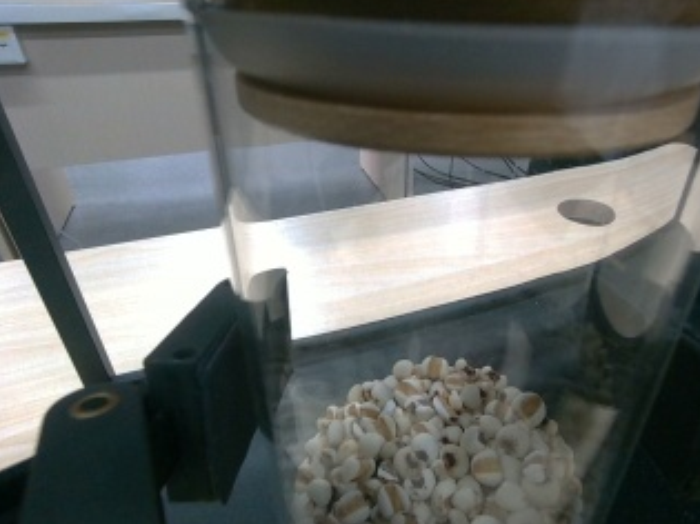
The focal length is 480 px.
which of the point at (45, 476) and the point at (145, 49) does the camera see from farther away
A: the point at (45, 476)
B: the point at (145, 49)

B

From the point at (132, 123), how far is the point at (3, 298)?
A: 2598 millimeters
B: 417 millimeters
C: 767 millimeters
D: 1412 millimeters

D

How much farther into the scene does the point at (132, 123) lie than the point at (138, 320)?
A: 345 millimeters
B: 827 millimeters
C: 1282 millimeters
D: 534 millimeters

C

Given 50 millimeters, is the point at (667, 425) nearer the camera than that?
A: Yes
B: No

B

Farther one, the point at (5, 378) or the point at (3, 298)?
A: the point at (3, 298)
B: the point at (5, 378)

A

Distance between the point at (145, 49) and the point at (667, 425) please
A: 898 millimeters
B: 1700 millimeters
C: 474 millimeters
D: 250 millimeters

B

